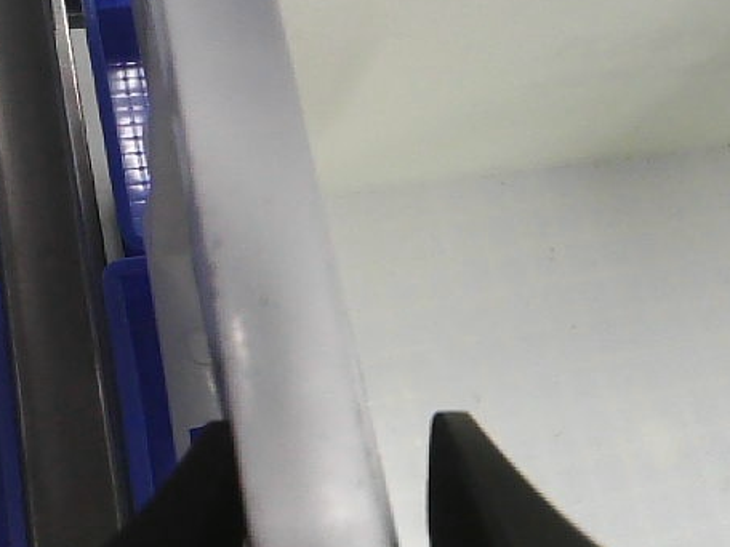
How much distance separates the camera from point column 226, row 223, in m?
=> About 0.102 m
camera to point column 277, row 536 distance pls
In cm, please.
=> About 8.9 cm
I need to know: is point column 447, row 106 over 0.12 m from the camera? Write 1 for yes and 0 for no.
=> 1
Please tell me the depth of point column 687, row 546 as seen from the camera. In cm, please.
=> About 32.2 cm
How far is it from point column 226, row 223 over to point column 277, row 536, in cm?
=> About 3.9 cm
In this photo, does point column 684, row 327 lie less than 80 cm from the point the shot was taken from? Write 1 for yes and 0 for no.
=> 1
